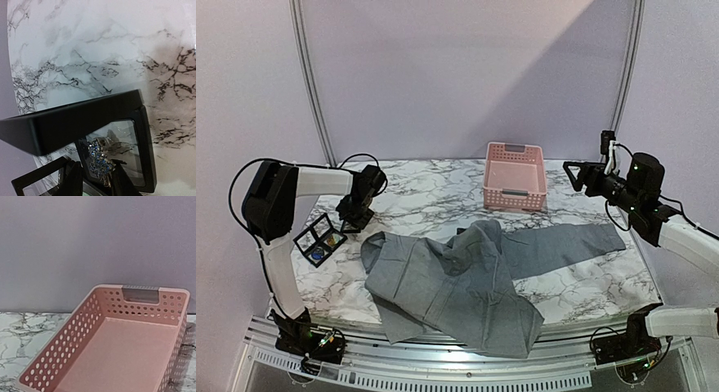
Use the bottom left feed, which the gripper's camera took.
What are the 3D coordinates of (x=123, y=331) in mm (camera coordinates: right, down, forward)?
(55, 78, 545)

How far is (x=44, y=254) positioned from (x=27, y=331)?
19.9 cm

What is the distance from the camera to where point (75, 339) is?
1.647 ft

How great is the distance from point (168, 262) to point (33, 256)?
1.005ft

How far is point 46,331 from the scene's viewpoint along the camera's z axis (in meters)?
0.611

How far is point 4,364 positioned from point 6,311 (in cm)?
23.6

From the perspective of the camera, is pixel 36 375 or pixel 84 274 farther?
pixel 84 274

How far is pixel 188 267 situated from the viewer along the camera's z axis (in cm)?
49.1

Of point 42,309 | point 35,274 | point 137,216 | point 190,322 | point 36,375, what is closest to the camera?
point 36,375

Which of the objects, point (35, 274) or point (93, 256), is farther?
point (35, 274)

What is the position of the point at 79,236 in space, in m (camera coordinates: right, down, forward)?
(-0.036, -0.118, 0.530)

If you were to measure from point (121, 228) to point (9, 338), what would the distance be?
378mm

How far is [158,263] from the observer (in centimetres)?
50.9

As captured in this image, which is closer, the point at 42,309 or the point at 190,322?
the point at 190,322

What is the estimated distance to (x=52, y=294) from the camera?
643 millimetres

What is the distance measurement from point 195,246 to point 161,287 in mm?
104

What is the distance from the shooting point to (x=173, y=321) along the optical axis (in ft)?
1.695

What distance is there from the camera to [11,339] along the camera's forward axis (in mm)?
611

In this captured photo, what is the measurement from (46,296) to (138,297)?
0.816ft

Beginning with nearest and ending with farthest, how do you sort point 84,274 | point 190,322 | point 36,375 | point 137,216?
point 36,375 → point 137,216 → point 190,322 → point 84,274

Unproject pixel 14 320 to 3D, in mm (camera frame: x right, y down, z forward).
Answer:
(-229, 73, 683)

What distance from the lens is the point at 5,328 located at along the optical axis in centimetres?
65.6

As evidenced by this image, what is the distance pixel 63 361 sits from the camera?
46.8 centimetres
